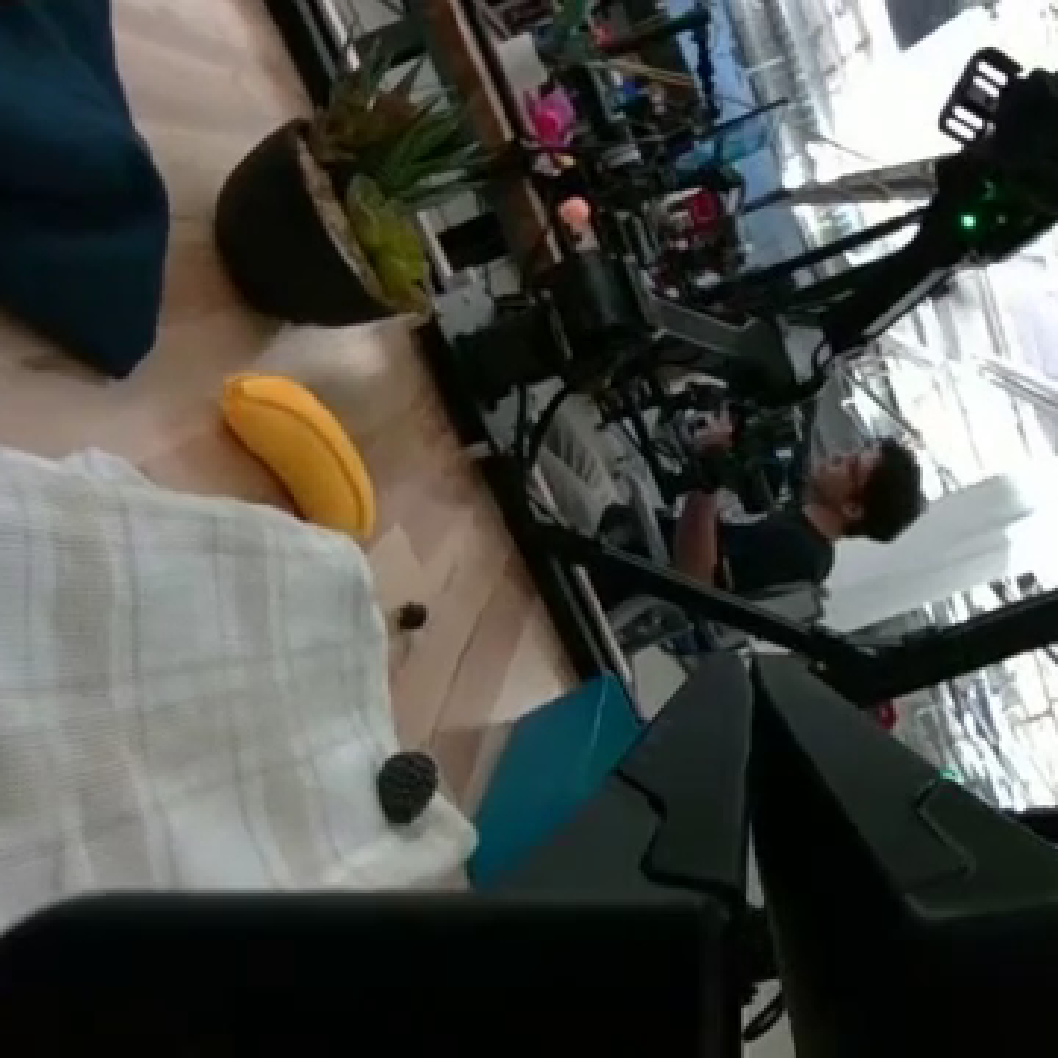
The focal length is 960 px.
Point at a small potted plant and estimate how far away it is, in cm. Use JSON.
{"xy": [333, 180], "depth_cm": 46.7}
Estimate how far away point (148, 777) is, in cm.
25.5
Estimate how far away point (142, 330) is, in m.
0.343
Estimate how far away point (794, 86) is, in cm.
416.8
